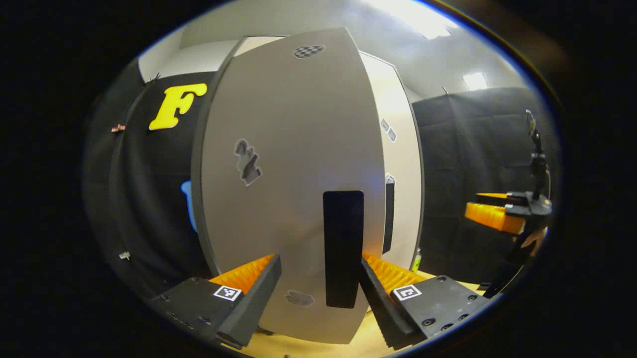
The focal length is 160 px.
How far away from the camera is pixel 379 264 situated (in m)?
0.10

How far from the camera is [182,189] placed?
0.52m

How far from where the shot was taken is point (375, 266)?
0.10m

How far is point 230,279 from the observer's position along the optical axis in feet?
0.26

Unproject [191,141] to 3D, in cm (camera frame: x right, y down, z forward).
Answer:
(-59.8, -21.6, 55.7)

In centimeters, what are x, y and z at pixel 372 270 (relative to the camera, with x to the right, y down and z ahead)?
(4.1, 7.5, 9.5)

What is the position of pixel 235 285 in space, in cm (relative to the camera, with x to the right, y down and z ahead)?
(-5.5, 7.9, 7.4)

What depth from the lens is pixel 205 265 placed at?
1.740 feet

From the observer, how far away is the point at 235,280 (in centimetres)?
8.0

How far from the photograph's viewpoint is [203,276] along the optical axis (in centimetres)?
49.7

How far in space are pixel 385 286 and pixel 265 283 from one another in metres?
0.08

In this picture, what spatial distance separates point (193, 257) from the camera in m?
0.49

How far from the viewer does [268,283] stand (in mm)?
95

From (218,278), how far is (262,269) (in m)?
0.04
